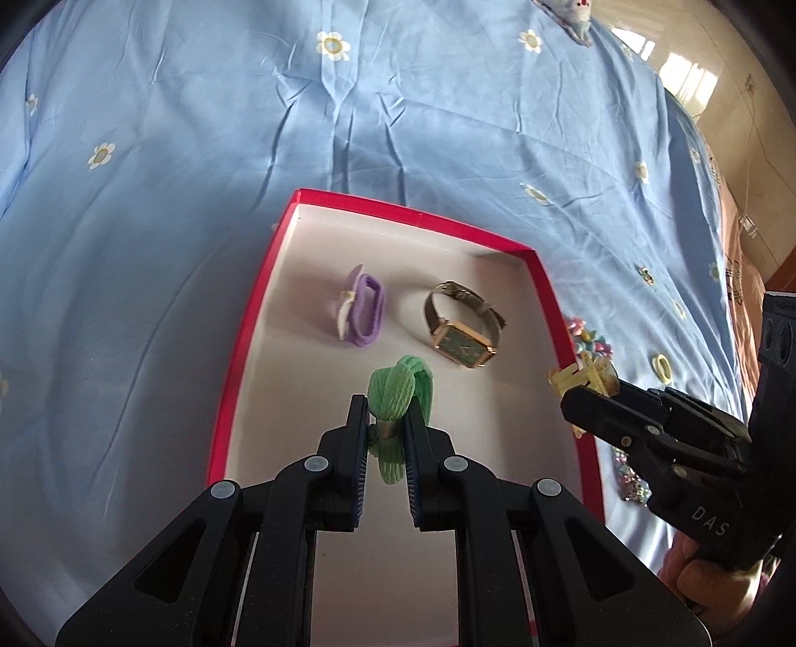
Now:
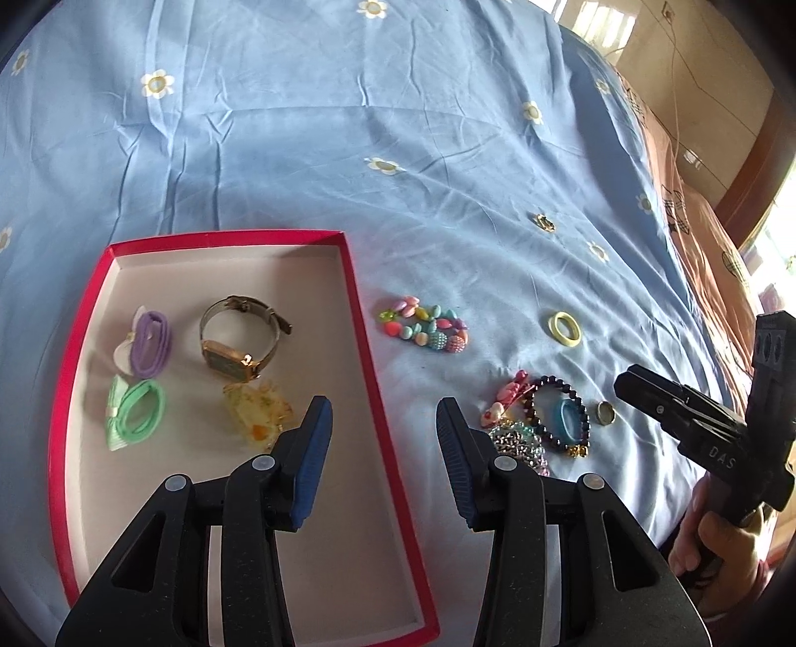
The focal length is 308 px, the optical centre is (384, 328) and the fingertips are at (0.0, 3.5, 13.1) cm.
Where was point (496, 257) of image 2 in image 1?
[625, 299]
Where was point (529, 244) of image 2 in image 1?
[641, 292]
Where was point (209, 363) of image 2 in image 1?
[438, 342]
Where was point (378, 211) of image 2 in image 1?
[548, 237]
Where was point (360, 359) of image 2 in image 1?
[559, 366]
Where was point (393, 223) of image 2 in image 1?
[561, 252]
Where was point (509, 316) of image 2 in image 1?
[631, 350]
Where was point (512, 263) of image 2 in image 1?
[634, 307]
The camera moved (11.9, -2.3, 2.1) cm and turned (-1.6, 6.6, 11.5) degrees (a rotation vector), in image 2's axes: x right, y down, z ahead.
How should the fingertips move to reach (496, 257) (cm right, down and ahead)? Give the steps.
Match in image 1: (625, 299)
Lens distortion: too large to triangulate
Depth ≈ 27.2 cm
Right of the camera ≈ 10.5 cm
Down from the camera ≈ -6.7 cm
From the fingertips = (right, down, depth) − fingertips = (10.5, -6.7, 27.2) − (0.0, 3.5, 13.1) = (10.5, -10.2, 14.1) cm
Between the fingers? no
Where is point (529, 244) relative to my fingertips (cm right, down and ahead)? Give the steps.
Match in image 1: (641, 292)
Lens distortion: too large to triangulate
Depth ≈ 30.3 cm
Right of the camera ≈ 15.9 cm
Down from the camera ≈ -9.2 cm
From the fingertips = (right, down, depth) − fingertips = (15.9, -9.2, 30.3) − (0.0, 3.5, 13.1) = (15.9, -12.7, 17.2) cm
Between the fingers? no
